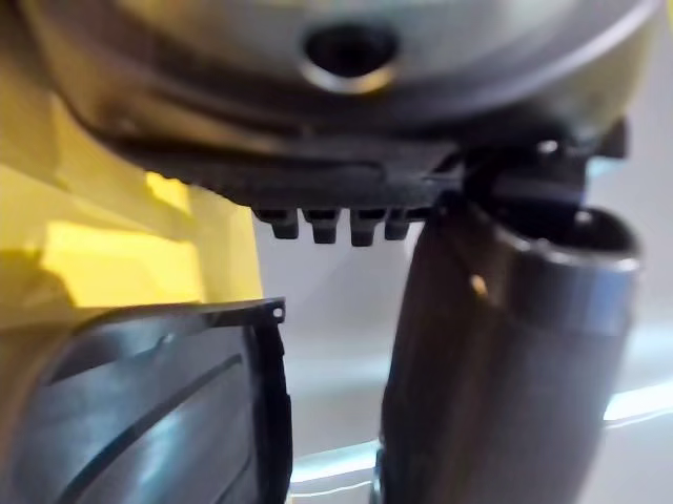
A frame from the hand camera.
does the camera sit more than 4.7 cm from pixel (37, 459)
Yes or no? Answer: Yes.
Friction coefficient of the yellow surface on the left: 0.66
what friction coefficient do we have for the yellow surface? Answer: The yellow surface's friction coefficient is 0.66.
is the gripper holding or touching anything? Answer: Nothing that can be seen
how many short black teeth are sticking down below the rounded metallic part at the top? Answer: There are four short black teeth.
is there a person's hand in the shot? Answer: No, there's no hand in view.
